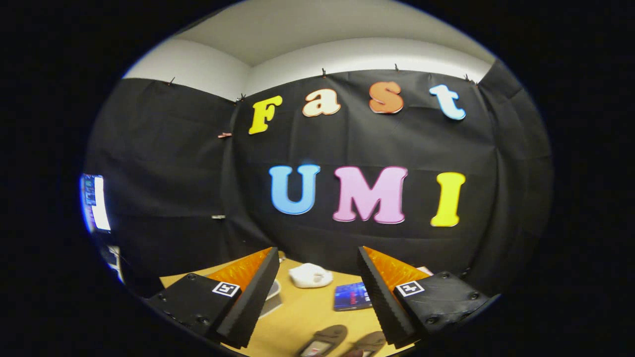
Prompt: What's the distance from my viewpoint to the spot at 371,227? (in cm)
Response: 77.8

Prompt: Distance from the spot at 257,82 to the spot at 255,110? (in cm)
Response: 54.7

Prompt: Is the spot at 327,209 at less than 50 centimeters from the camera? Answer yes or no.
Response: no

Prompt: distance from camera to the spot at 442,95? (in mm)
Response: 598

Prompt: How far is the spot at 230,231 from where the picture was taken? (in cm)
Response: 115.3

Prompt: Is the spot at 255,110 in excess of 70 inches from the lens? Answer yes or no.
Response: no

